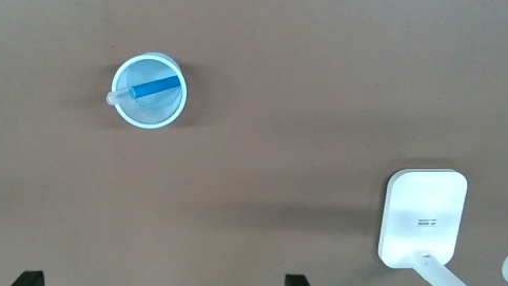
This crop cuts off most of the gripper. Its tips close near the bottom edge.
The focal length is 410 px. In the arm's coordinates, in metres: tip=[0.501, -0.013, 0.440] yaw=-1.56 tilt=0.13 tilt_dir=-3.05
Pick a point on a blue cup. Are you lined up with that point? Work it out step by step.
Blue cup: at (162, 120)
Going straight down, the gripper lands at: (180, 114)
Error right in the picture: about -0.022 m
Error up in the picture: about -0.011 m
Picture right, in the arm's axes = (cos(yaw), sin(yaw)) = (cos(-1.56), sin(-1.56)) = (0.011, -1.000)
Picture up, in the arm's axes = (-sin(yaw), cos(yaw)) = (1.000, 0.011)
Move = error right * picture right + error up * picture up = -0.022 * (0.011, -1.000) + (-0.011) * (1.000, 0.011) = (-0.011, 0.022) m
Target = tip + move = (0.501, -0.013) + (-0.011, 0.022) = (0.490, 0.009) m
Distance to move = sqrt((-0.011)^2 + 0.022^2) = 0.025 m
Lined up (within 0.02 m)? 0.025 >= 0.02, so no
